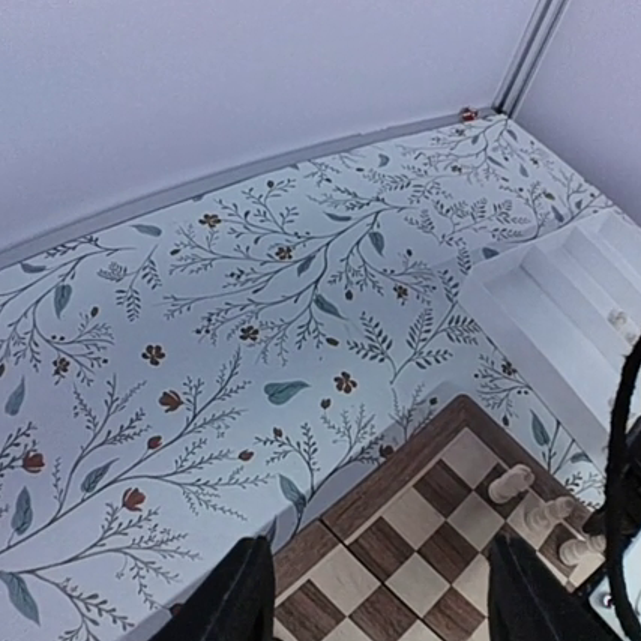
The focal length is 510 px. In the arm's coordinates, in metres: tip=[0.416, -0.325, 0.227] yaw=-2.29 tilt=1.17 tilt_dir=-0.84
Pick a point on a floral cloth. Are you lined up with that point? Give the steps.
Floral cloth: at (129, 368)
Where the gripper would land if it went straight down: (285, 623)
Gap right in the picture ≈ -0.126 m
Gap up in the picture ≈ 0.157 m
Picture right, in the arm's axes = (cos(yaw), sin(yaw)) = (cos(-2.29), sin(-2.29)) = (-0.659, -0.752)
Picture up, in the arm's axes = (-sin(yaw), cos(yaw)) = (0.752, -0.659)
Move = gap right * picture right + gap up * picture up = -0.126 * (-0.659, -0.752) + 0.157 * (0.752, -0.659) = (0.201, -0.009) m
Goal = tip + move = (0.416, -0.325) + (0.201, -0.009) = (0.617, -0.334) m
Distance to move = sqrt(0.201^2 + (-0.009)^2) = 0.201 m
Lined up (within 0.02 m)? 0.201 >= 0.02, so no
